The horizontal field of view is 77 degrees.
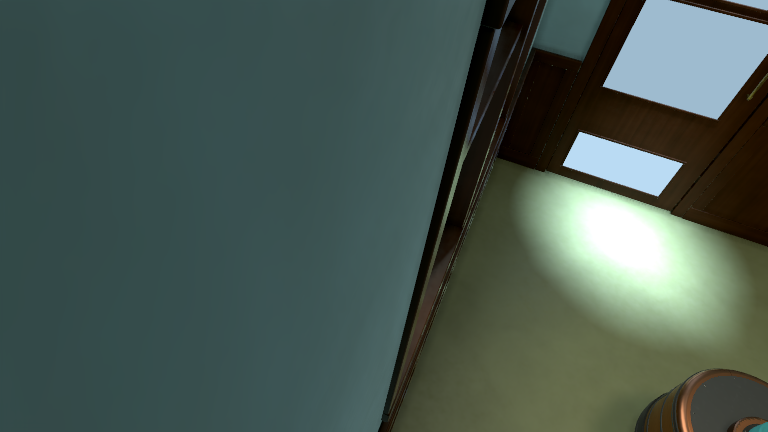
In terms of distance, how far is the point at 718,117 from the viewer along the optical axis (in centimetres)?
270.0

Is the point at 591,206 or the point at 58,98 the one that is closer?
the point at 58,98

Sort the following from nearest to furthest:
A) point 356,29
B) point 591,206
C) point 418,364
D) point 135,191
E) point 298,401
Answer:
point 135,191, point 356,29, point 298,401, point 418,364, point 591,206

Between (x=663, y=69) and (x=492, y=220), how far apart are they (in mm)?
1254

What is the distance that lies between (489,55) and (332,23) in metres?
0.371

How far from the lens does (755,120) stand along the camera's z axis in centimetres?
262.2

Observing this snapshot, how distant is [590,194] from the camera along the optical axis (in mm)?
3298

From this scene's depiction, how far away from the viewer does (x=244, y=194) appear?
0.132 m

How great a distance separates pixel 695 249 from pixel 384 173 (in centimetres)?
340.8

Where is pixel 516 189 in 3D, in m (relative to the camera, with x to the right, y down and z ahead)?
(0.897, -0.179, 3.268)

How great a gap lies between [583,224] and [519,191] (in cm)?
45.6

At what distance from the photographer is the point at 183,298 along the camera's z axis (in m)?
0.121

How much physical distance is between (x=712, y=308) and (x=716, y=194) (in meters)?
0.729

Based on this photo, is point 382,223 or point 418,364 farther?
point 418,364

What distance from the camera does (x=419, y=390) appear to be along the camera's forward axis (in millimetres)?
2323

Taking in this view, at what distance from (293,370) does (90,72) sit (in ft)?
0.665

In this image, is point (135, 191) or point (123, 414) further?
point (123, 414)

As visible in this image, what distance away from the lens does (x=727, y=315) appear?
2.755 meters

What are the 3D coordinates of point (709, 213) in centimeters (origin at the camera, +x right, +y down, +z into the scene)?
(210.4, -1.6, 312.1)

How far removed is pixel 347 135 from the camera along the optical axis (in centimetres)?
19.8

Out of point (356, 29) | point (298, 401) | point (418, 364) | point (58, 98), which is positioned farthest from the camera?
point (418, 364)

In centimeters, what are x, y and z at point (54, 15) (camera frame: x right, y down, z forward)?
(-4.4, -2.7, 6.5)

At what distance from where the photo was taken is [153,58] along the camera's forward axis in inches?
3.30
